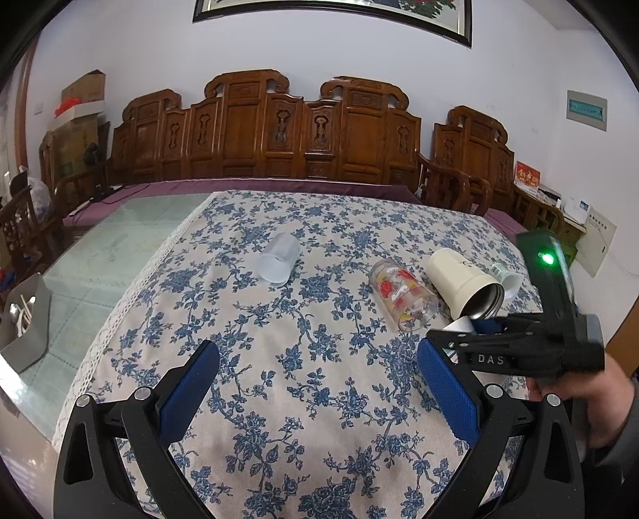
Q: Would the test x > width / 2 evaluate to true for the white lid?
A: Yes
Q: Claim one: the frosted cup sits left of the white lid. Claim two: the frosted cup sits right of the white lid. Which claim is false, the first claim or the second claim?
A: The second claim
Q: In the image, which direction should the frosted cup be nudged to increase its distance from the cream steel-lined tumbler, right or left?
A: Left
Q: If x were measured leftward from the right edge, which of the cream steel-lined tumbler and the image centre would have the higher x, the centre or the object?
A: The centre
